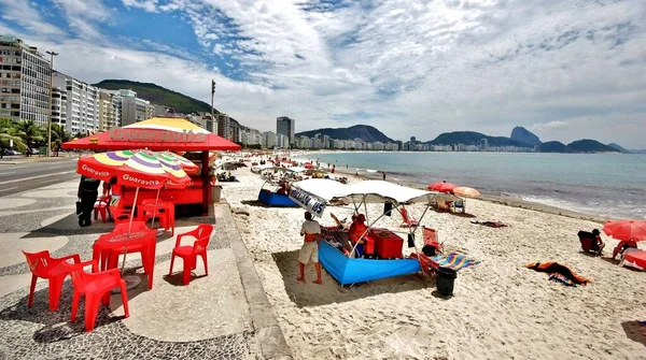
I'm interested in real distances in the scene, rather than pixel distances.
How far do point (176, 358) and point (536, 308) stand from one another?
22.7ft

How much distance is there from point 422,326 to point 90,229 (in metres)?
8.97

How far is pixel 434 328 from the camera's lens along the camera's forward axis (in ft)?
17.5

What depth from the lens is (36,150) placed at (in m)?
62.9

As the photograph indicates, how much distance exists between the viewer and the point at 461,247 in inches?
427

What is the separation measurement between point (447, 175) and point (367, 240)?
183ft

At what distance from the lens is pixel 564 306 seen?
21.9ft

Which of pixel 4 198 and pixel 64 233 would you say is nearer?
pixel 64 233

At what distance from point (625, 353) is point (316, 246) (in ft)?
18.6

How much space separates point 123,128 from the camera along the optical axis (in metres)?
9.34

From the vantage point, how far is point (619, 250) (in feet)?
33.6

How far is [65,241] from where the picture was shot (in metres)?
7.53

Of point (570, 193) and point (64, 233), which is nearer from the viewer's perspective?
point (64, 233)

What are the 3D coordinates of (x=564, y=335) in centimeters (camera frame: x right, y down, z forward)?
(439, 284, 554)

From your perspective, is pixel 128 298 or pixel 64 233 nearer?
pixel 128 298

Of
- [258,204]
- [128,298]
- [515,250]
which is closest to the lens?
[128,298]

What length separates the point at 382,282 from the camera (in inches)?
282

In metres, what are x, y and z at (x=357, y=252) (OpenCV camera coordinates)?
(0.84, 1.74, 7.34)

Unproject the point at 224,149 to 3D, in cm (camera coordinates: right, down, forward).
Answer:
(-332, -102, 1027)

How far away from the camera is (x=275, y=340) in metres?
3.88

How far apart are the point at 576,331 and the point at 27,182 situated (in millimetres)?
25758

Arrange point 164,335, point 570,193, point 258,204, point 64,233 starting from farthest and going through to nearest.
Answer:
point 570,193 → point 258,204 → point 64,233 → point 164,335

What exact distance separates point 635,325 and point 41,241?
13267mm
